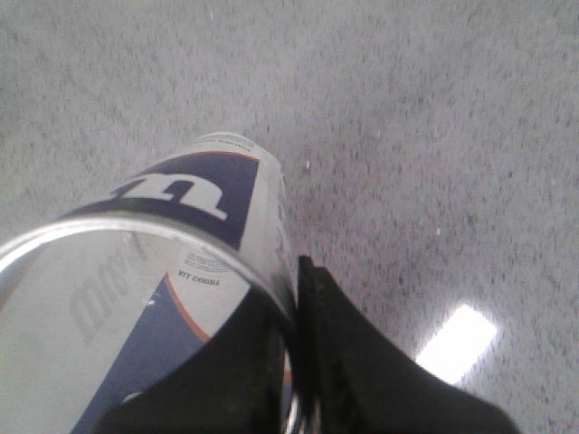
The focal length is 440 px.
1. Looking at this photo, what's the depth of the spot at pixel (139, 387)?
14.0 cm
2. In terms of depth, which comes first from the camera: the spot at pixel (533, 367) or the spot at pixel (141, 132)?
the spot at pixel (533, 367)
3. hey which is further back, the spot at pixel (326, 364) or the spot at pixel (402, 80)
the spot at pixel (402, 80)
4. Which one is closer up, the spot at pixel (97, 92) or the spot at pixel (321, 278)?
the spot at pixel (321, 278)
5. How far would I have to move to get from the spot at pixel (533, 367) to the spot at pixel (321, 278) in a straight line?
25.3 cm
